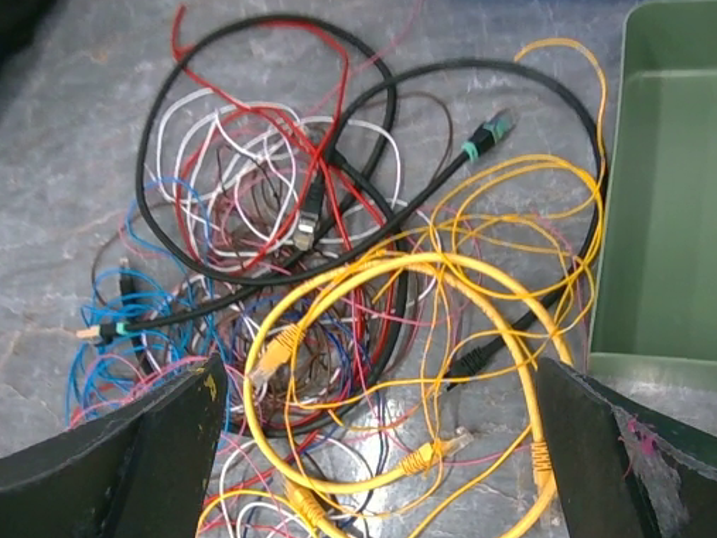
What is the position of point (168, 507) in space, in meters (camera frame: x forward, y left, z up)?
(0.110, 0.038, -0.048)

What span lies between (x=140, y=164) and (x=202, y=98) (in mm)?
76

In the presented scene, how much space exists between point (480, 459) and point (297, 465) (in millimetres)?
114

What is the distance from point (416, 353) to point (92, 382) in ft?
0.81

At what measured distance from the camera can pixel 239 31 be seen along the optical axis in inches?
18.98

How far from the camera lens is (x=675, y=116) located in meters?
0.33

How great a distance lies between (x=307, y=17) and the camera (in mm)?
450

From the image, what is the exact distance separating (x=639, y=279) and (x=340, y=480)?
0.692 feet

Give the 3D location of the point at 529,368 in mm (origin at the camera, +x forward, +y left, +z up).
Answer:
(309, -98, -57)

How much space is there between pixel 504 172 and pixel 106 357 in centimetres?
31.1

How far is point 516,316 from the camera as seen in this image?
0.32 m

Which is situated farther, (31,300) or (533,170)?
(31,300)

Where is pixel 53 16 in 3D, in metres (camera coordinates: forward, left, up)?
(0.585, 0.308, 0.255)

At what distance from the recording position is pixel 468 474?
1.002 feet

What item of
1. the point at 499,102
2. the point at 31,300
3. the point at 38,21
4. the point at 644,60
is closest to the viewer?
the point at 644,60

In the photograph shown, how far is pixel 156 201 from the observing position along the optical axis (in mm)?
452

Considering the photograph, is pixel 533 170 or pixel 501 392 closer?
pixel 501 392

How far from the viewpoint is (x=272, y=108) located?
0.41 m

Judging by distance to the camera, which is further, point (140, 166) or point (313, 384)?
point (140, 166)

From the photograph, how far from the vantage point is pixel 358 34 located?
0.43m

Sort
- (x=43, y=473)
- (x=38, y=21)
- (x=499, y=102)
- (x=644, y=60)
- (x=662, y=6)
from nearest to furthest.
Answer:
(x=43, y=473) → (x=662, y=6) → (x=644, y=60) → (x=499, y=102) → (x=38, y=21)

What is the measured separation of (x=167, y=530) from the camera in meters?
0.11

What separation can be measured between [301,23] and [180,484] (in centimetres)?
41.7
